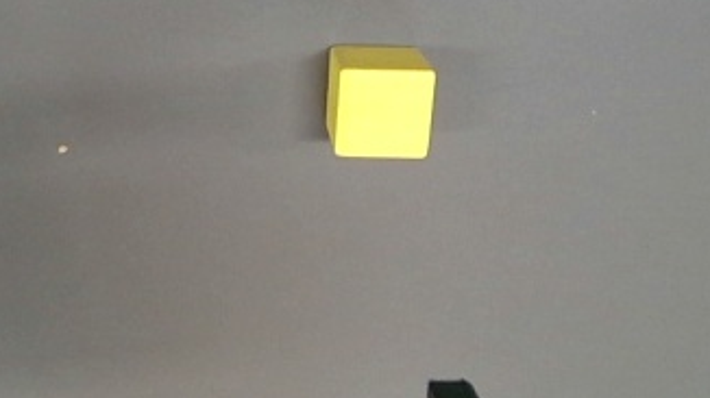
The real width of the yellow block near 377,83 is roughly 5.5 cm.
